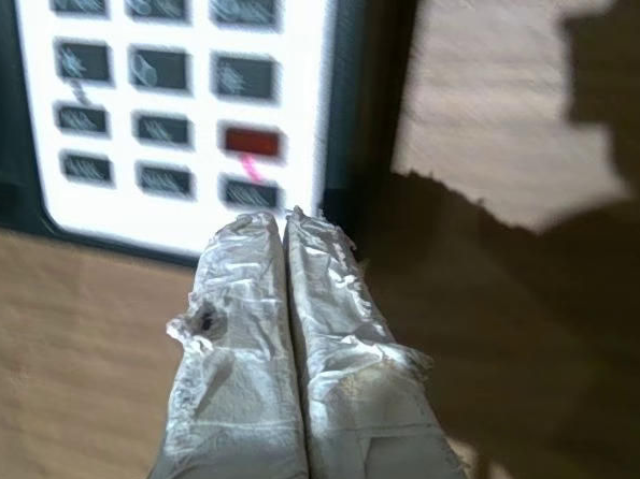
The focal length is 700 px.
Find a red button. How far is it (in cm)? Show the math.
Location: (253, 142)
Edge pixels: (224, 138), (280, 145)
Size in the image = √((280 - 224)² + (145 - 138)²) = 56 px
Physical size ≈ 1.3 cm
Distance = focal length × physical size / size in the image = 700 × 1.3 / 56 = 16.2 cm
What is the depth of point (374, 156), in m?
0.160
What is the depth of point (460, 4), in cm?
15.4
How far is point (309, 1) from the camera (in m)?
0.133
